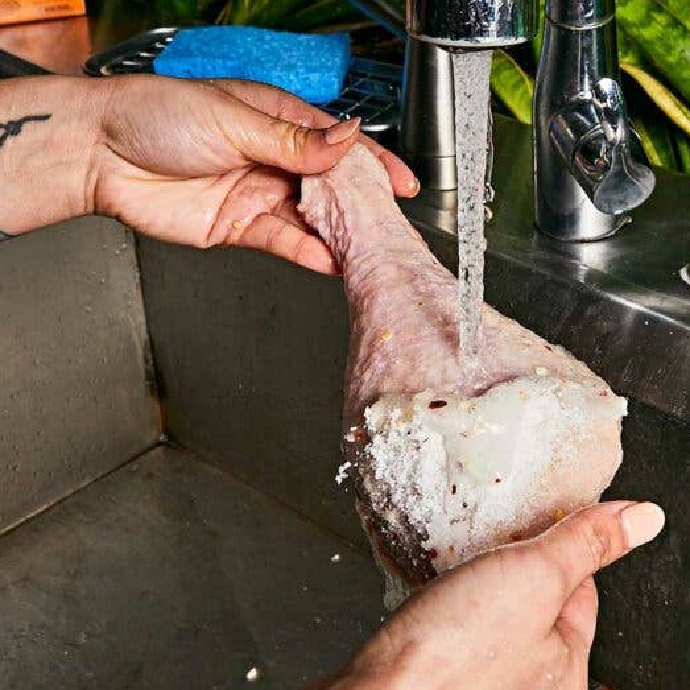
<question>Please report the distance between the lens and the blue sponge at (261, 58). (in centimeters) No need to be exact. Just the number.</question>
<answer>128</answer>
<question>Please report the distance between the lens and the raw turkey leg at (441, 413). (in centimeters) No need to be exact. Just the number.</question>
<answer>99</answer>
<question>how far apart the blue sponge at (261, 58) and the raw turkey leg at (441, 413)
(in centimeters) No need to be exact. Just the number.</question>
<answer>38</answer>
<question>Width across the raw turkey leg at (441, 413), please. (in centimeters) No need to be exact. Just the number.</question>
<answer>11</answer>
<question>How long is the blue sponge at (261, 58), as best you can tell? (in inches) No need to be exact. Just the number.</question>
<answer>4</answer>
